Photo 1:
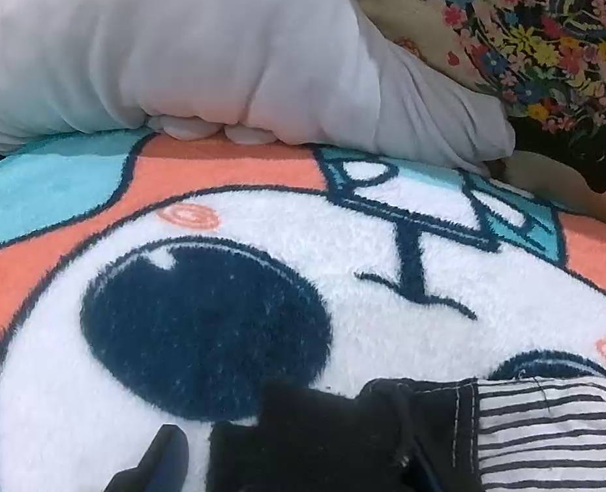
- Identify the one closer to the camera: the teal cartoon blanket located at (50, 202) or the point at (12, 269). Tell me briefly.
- Going with the point at (12, 269).
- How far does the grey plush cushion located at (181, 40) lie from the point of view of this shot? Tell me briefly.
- 19.9 centimeters, roughly.
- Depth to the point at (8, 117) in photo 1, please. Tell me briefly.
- Depth: 24.5 centimeters.
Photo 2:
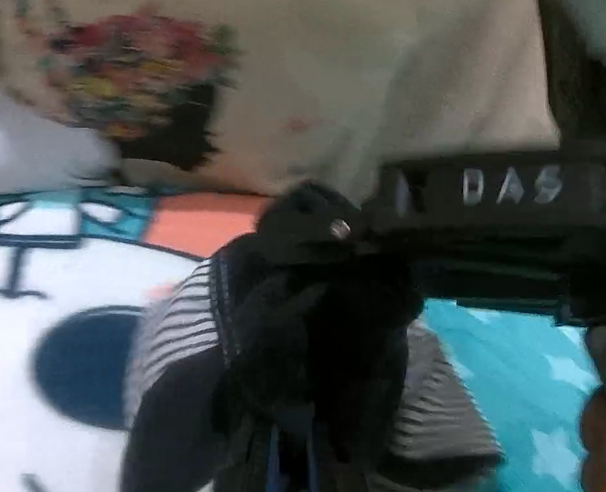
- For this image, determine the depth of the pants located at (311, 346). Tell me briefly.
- 12.1 centimeters, roughly.
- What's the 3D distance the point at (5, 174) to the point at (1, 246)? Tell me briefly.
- approx 7.0 centimeters
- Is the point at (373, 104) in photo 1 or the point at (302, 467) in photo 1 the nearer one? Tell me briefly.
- The point at (302, 467) in photo 1 is nearer the lens.
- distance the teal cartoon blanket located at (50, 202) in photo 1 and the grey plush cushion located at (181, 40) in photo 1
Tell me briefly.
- It comes to 11.9 centimeters.
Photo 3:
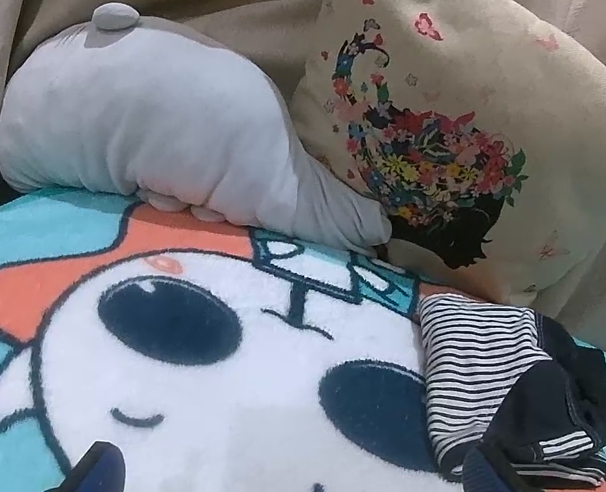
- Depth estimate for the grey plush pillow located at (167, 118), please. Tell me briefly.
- Roughly 31.5 centimeters.
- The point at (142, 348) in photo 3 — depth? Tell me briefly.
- I'd estimate 21.7 centimeters.
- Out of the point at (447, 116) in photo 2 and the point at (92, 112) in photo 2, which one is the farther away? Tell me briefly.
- The point at (447, 116) in photo 2 is farther.
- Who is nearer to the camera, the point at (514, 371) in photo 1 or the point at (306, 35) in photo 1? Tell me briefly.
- Going with the point at (514, 371) in photo 1.
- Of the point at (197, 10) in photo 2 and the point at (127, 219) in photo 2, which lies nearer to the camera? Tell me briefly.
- The nearer one is the point at (197, 10) in photo 2.
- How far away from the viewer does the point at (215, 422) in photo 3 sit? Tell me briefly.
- 18.5 centimeters.
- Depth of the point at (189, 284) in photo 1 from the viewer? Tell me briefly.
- 15.8 centimeters, roughly.
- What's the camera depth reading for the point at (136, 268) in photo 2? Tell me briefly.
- 25.6 centimeters.
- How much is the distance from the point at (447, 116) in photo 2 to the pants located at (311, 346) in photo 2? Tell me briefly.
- My estimate is 35.0 centimeters.
